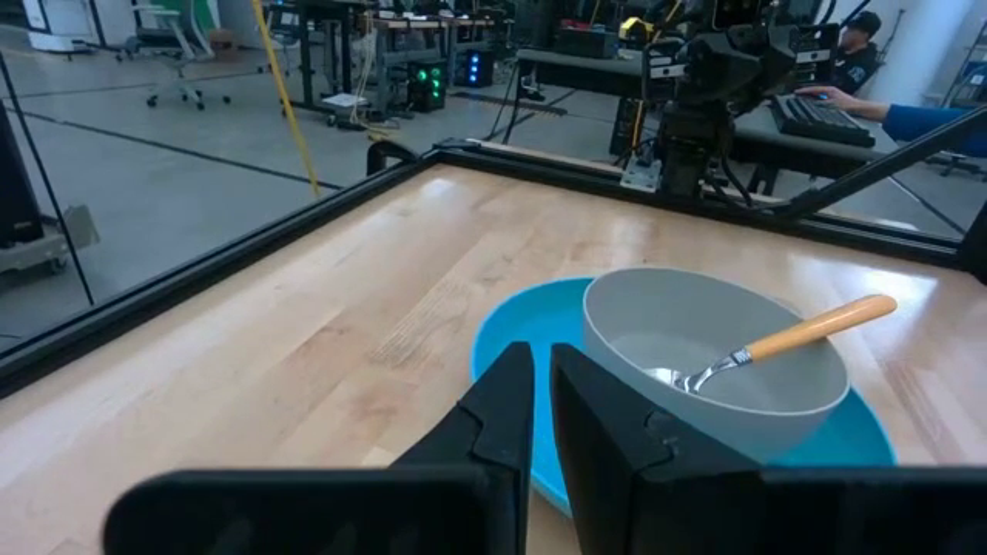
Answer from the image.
What is the lateral distance, with direction, from the gripper tips to the spoon? Answer: right 8.8 inches
How far is it from the fingertips to the bowl at (670, 318)? Answer: 11.4 inches
How far forward, along the gripper's axis, is the spoon from the tips of the jaws? Answer: 7.4 inches
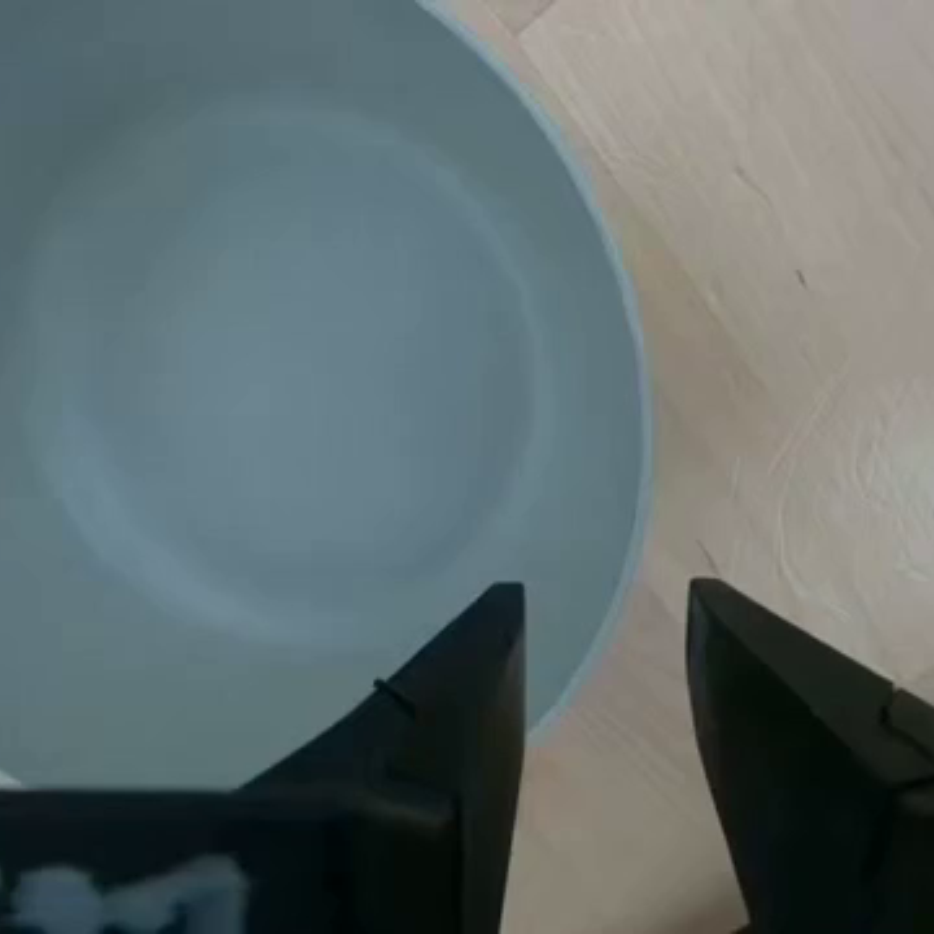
What is the lateral distance, with direction, from the gripper tips to the bowl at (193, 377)? Answer: left 3.4 inches
How far forward, along the gripper's axis, is the bowl from the tips of the jaws? Answer: 3.5 inches
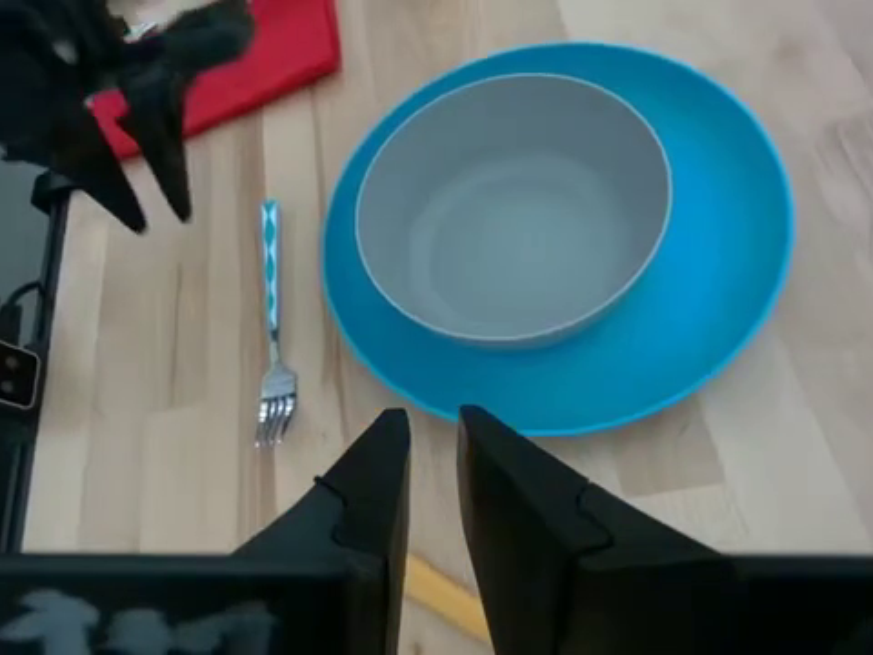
What is the lateral distance, with direction, from the gripper tips to the bowl at (513, 201)? Answer: right 2.9 inches
How far forward, along the gripper's axis, is the plate at (582, 384) from the tips of the jaws? Answer: 7.0 inches
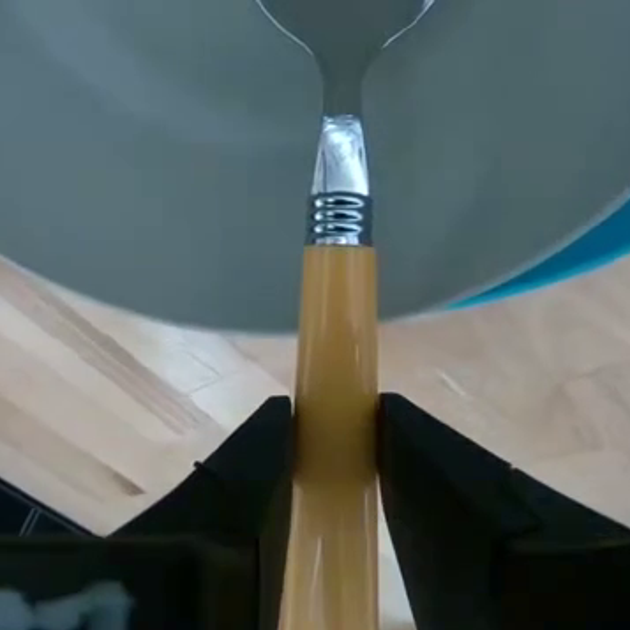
What is the lateral distance, with direction, from the gripper tips to the orange handle? Answer: left 0.1 inches
How far forward, along the gripper's axis, is the plate at (92, 124) from the tips of the jaws? Answer: 1.9 inches
